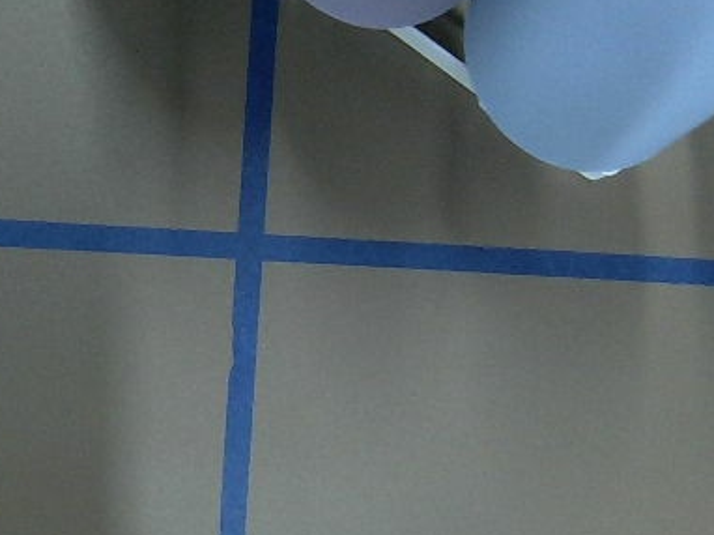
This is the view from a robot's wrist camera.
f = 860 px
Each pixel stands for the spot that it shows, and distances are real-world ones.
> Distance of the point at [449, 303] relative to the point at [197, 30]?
approx 138 millimeters
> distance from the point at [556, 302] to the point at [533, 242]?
Approximately 24 millimeters.
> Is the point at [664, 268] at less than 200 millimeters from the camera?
No.
